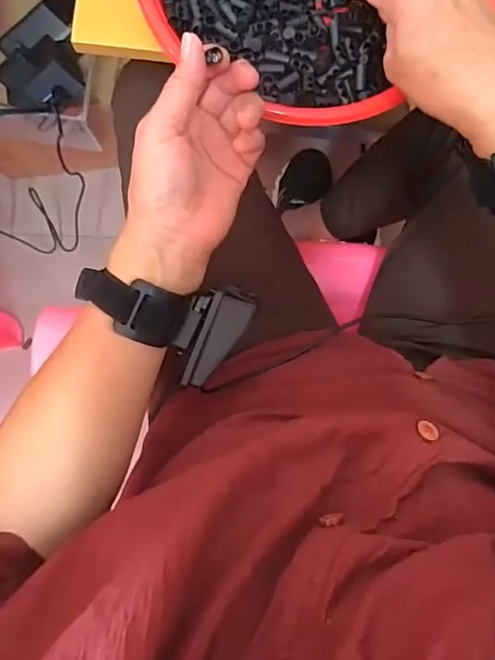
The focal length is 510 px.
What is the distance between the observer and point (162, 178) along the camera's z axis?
28.0 cm

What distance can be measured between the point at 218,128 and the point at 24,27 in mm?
425

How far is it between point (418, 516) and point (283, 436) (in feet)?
0.280

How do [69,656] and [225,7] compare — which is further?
[225,7]

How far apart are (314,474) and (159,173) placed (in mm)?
183

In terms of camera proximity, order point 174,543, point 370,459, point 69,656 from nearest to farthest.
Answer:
point 69,656 < point 174,543 < point 370,459

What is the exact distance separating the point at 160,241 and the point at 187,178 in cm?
4.0

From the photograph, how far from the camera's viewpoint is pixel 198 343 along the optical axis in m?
0.329

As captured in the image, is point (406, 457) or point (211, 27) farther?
point (211, 27)

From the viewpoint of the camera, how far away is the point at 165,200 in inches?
11.18

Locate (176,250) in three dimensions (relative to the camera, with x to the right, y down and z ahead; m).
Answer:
(-0.041, -0.048, 0.297)

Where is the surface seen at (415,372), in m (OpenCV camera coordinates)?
(0.127, 0.030, 0.382)

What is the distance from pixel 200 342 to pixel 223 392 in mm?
60

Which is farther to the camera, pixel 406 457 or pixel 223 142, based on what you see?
pixel 223 142

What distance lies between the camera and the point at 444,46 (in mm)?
259

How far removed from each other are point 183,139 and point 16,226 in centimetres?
66.2

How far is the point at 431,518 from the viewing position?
28.4cm

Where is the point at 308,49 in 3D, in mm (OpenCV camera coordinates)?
(43, -199, 338)

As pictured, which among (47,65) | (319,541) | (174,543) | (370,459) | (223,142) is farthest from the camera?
(47,65)

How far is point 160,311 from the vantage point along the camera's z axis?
1.028 feet

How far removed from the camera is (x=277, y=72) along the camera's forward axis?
0.338m

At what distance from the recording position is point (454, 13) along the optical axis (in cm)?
25.9

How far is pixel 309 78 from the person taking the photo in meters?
0.339
